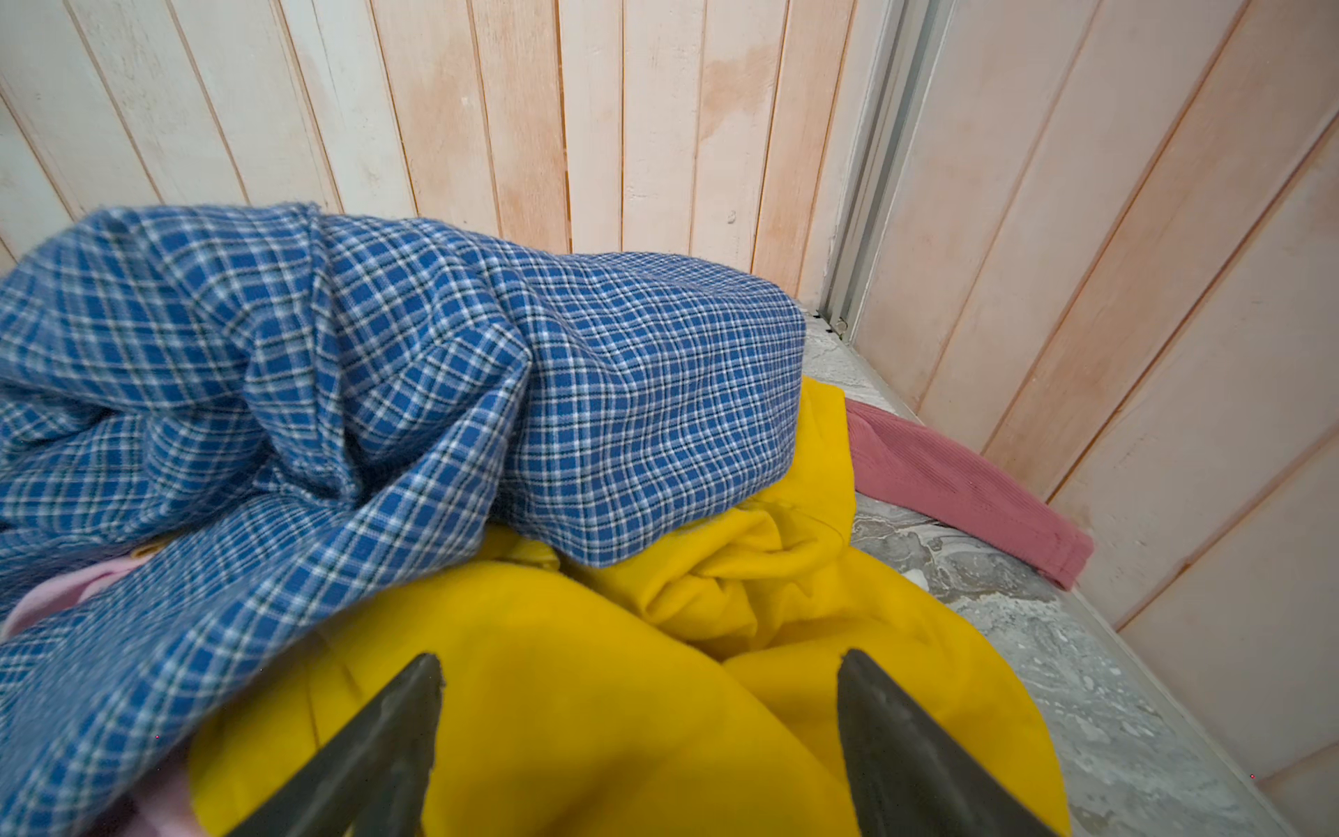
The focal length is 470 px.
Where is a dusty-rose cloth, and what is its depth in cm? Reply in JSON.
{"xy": [955, 484], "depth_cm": 26.3}
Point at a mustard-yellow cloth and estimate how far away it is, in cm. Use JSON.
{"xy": [579, 726], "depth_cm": 10.9}
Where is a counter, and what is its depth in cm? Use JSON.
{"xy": [1072, 665], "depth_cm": 20.0}
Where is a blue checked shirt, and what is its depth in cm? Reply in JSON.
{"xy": [406, 378], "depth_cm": 11.5}
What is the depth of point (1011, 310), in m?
0.323
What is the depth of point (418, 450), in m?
0.130
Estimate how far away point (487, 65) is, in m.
0.376
